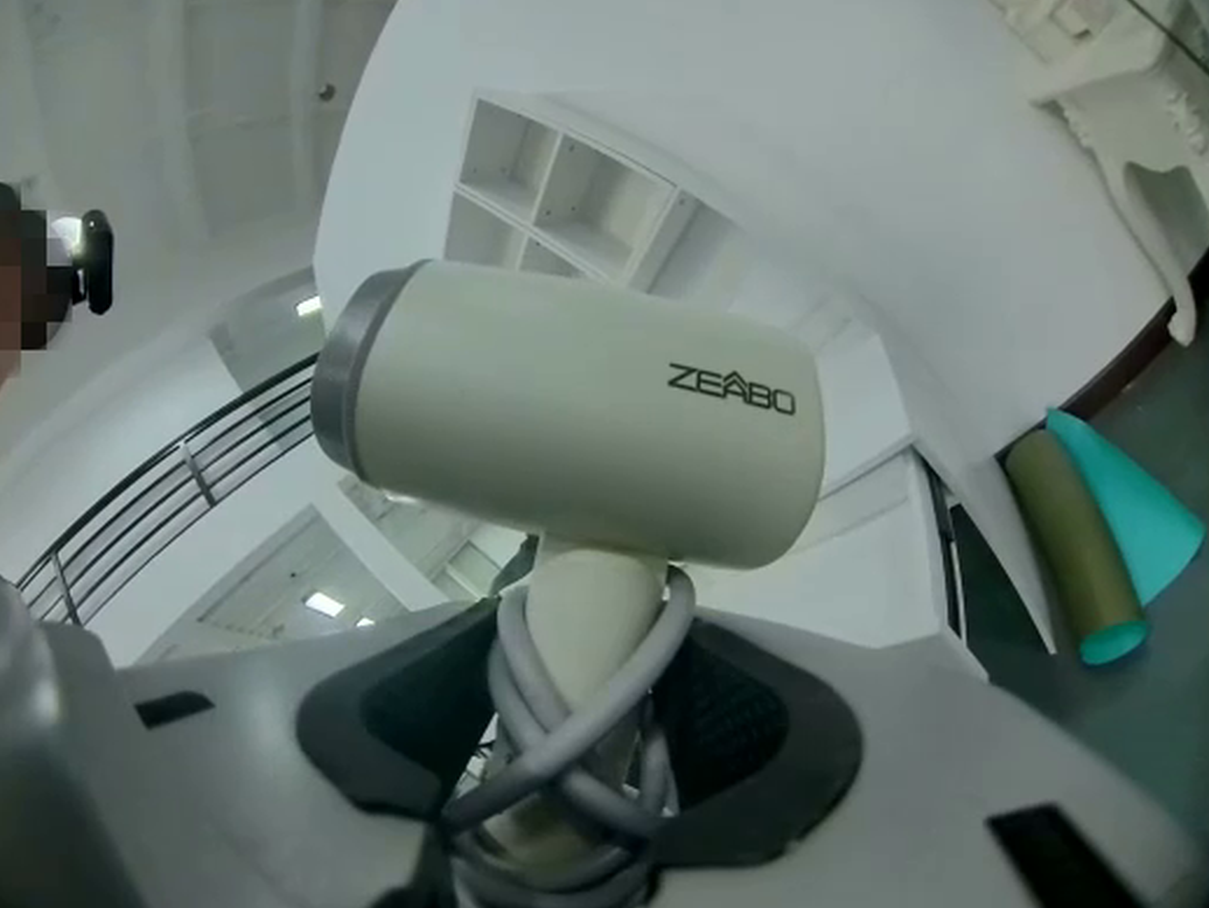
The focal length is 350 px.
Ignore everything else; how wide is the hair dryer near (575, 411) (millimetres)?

About 68 millimetres across.

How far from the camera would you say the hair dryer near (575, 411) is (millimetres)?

Somewhere near 76 millimetres.

